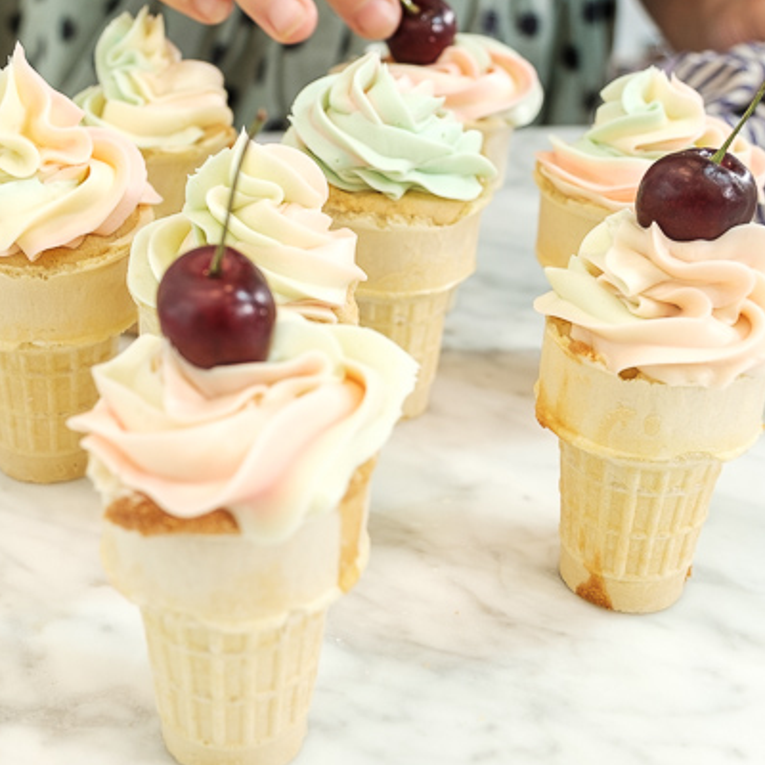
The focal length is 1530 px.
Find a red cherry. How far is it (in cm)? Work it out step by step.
Position in the image: (697, 194)
Edge pixels: (637, 197), (756, 192)
Size in the image = sqrt((756 - 637)^2 + (197 - 192)^2) = 119 px
True size ≈ 2.9 cm
Distance from the camera = focal length * true size / size in the image = 1530 * 2.9 / 119 = 37.3 cm
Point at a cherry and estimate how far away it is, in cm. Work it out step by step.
Position in the image: (218, 295)
Edge pixels: (209, 368), (257, 113)
Size in the image = sqrt((257 - 209)^2 + (368 - 113)^2) = 259 px
True size ≈ 5.2 cm
Distance from the camera = focal length * true size / size in the image = 1530 * 5.2 / 259 = 30.7 cm
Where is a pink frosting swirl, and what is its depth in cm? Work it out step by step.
Position in the image: (247, 423)
Edge pixels: (87, 452), (404, 400)
Size in the image = sqrt((404 - 87)^2 + (452 - 400)^2) = 321 px
True size ≈ 6.5 cm
Distance from the camera = focal length * true size / size in the image = 1530 * 6.5 / 321 = 31.0 cm
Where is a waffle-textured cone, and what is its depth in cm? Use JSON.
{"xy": [236, 626], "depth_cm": 31.5}
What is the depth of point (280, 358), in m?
0.33
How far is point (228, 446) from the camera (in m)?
0.30
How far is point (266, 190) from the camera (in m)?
0.39
